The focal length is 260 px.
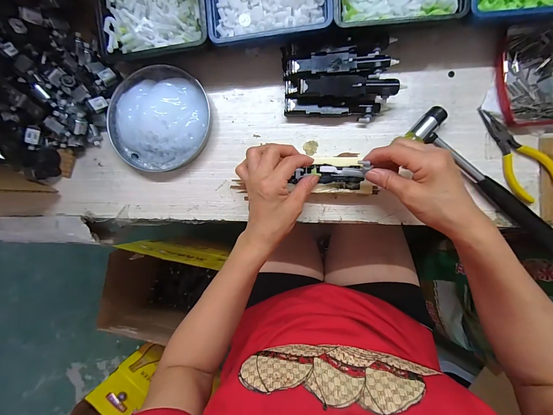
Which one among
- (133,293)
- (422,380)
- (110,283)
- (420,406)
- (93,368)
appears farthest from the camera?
(93,368)

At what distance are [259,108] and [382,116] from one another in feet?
0.54

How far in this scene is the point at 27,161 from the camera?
37.3cm

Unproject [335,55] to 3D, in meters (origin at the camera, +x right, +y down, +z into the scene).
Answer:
(0.071, -0.182, 0.310)

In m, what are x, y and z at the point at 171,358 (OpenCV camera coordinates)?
(-0.124, 0.179, 0.306)

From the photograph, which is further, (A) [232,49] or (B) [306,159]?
(A) [232,49]

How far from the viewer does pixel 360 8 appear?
0.30 metres

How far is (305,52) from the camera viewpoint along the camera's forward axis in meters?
0.31

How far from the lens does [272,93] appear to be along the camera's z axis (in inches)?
13.97

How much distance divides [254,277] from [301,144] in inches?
7.23

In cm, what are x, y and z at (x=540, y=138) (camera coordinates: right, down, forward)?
(32.3, -8.4, 31.6)

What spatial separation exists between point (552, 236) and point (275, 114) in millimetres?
370

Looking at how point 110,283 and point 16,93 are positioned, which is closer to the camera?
point 16,93

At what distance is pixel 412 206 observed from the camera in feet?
0.80

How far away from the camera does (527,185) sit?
1.039ft

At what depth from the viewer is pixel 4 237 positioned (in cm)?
41.2

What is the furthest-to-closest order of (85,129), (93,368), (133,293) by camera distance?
(93,368)
(133,293)
(85,129)

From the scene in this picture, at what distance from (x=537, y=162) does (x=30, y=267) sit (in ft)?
6.07

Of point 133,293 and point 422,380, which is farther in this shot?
point 133,293

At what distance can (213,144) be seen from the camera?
0.36 m

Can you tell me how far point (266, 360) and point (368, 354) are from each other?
0.327 ft

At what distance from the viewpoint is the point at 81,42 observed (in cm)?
35.9

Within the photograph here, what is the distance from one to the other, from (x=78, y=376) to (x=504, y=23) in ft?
5.55
